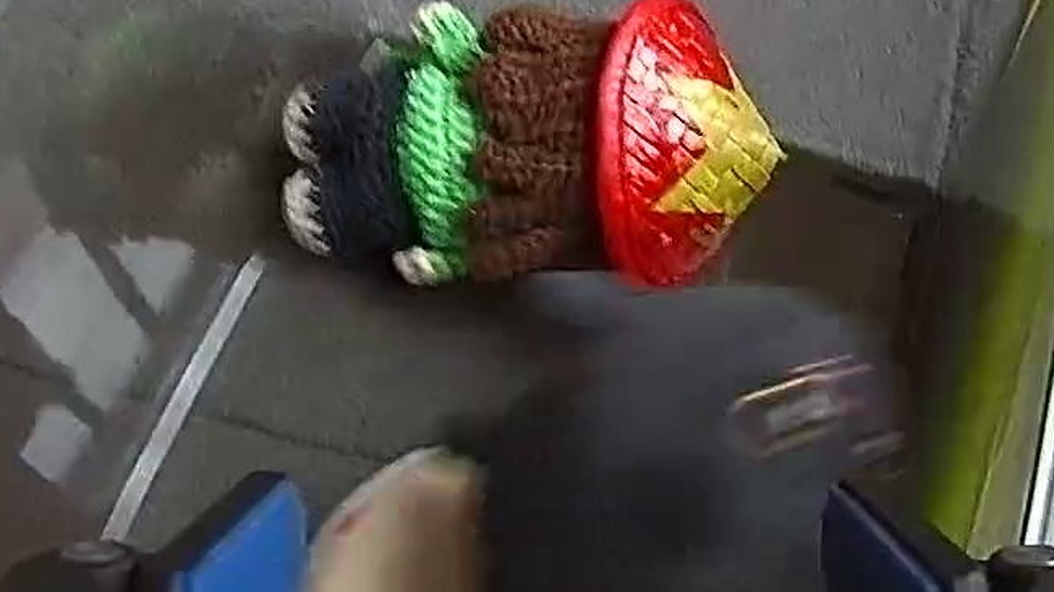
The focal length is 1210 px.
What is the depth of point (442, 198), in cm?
31.6
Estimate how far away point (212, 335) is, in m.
0.34
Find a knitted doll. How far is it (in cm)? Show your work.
Position in the image: (531, 139)
Endpoints: (531, 5), (531, 272)
Size in pixels = 272 - 5 = 267 px
True size: about 6.9 cm
Distance from the camera = focal length * true size / size in pixels = 1210 * 6.9 / 267 = 31.3 cm
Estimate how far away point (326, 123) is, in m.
0.34
